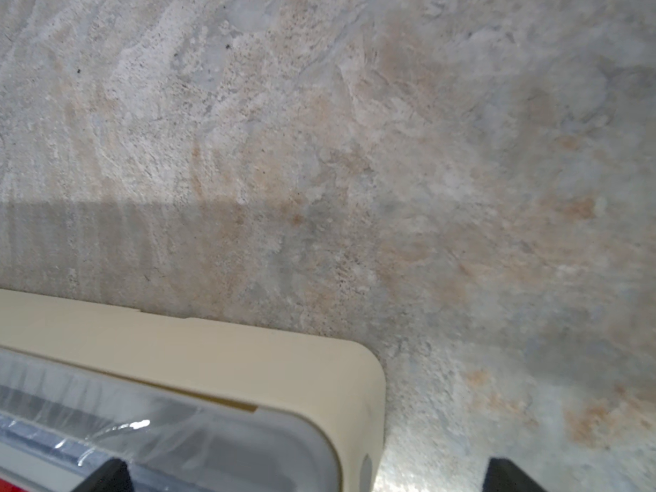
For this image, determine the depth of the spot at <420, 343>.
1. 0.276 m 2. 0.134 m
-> 2.
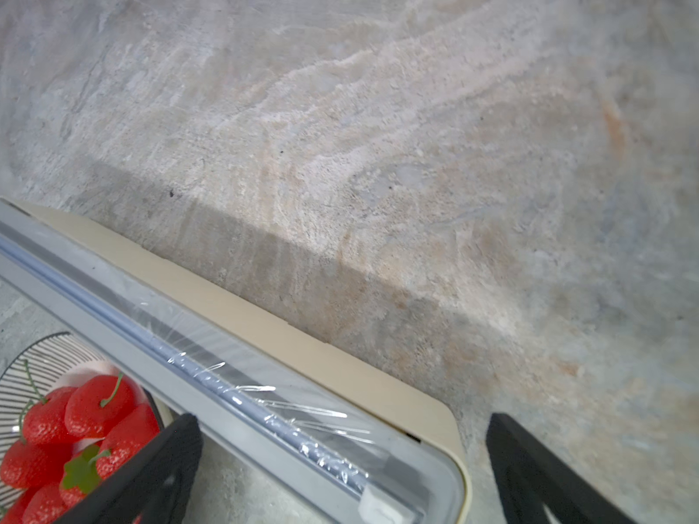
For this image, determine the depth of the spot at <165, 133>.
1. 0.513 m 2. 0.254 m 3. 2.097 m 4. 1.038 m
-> 2.
